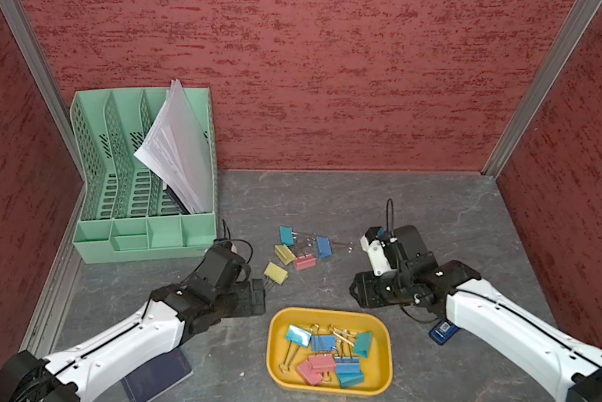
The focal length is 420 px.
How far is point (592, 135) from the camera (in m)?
0.89
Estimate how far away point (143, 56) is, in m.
0.98
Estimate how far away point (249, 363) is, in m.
0.88
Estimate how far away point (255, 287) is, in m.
0.80
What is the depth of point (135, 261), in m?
1.03
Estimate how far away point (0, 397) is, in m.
0.44
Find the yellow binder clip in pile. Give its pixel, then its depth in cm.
(282, 252), 104.0 cm
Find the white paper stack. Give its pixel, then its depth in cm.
(178, 149), 96.1 cm
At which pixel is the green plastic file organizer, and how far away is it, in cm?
(146, 155), 89.8 cm
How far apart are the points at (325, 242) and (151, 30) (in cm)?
63.8
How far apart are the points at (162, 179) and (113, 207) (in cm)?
19.1
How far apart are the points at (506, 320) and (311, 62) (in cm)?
70.7
